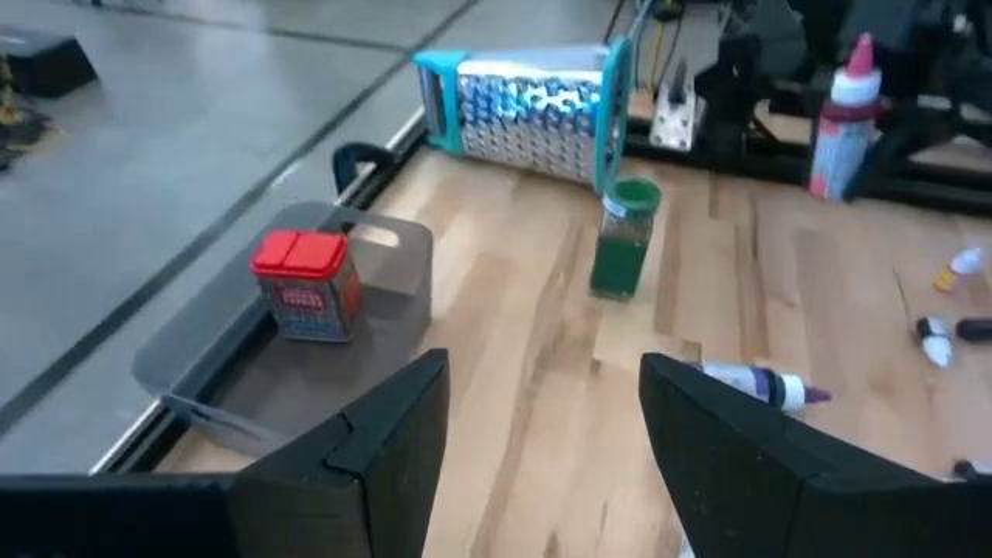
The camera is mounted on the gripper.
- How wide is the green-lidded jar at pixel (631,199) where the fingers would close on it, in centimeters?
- about 3.9 cm
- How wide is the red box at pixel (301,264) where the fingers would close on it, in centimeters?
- about 7.2 cm
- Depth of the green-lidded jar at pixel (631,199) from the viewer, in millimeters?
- about 400 mm
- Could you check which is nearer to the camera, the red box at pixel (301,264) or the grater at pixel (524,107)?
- the red box
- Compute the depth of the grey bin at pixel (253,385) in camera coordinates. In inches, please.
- about 15.6 in
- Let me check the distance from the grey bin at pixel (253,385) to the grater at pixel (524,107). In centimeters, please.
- about 37.2 cm
